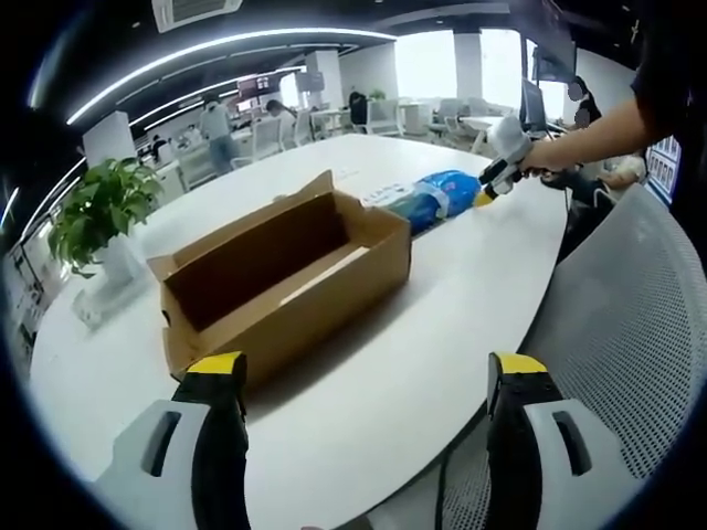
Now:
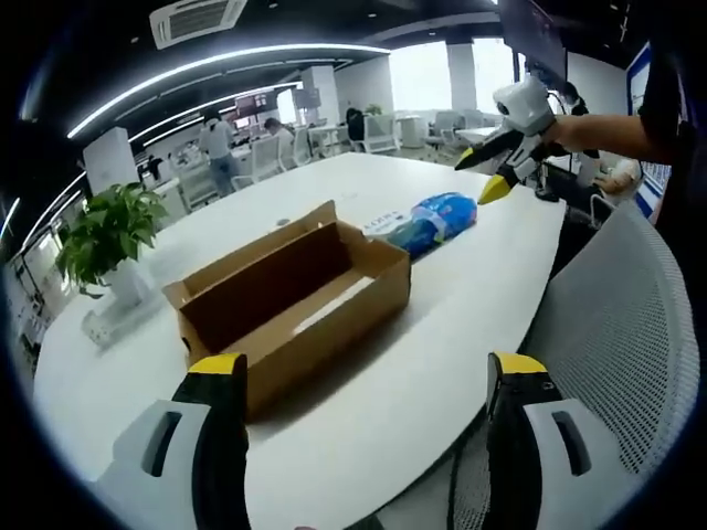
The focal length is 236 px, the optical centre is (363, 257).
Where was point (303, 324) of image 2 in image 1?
[292, 295]
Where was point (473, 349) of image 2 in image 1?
[476, 332]
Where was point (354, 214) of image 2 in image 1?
[352, 188]
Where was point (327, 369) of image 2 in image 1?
[317, 348]
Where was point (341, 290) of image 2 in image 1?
[336, 261]
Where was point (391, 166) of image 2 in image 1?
[393, 145]
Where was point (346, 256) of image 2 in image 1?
[342, 229]
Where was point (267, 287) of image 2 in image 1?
[258, 259]
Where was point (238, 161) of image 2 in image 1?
[238, 143]
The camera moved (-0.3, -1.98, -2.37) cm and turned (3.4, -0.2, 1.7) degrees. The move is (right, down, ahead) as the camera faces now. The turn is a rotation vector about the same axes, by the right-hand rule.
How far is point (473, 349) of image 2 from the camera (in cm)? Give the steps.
Match in image 1: (476, 332)
Lens distortion: too large to triangulate
Depth ~ 25.9 cm
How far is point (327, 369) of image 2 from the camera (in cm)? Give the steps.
Match in image 1: (317, 348)
Lens distortion: too large to triangulate
Depth ~ 26.4 cm
